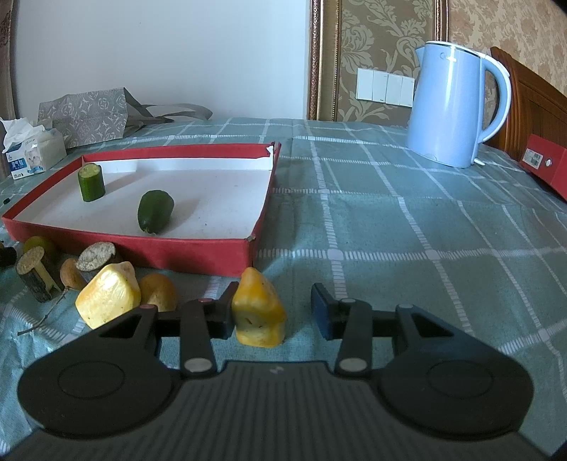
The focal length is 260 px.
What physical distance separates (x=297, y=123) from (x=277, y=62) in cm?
26.3

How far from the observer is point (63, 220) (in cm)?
23.8

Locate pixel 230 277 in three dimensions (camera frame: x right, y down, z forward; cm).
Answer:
(-3.2, 3.7, 18.5)

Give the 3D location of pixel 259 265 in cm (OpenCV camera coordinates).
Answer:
(-1.2, 3.0, 19.7)

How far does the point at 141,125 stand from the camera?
56.3cm

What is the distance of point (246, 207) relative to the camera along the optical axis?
10.17 inches

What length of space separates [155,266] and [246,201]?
0.390 ft

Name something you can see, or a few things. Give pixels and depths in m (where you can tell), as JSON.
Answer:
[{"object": "red box", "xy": [546, 163]}, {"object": "yellow chunk", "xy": [259, 309], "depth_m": 0.122}, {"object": "blue kettle", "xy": [455, 106], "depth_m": 0.359}, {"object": "tray", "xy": [160, 250], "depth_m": 0.173}]

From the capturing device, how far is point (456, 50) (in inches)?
12.04

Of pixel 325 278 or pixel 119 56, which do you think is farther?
pixel 119 56

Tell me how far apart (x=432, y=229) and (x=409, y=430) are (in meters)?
0.247

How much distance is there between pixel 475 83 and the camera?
32.3 cm

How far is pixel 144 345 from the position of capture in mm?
61

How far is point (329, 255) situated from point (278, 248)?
4.1 centimetres

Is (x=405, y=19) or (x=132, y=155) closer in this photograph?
(x=132, y=155)

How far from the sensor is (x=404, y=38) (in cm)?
53.0

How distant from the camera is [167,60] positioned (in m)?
0.658

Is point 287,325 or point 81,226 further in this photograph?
point 81,226
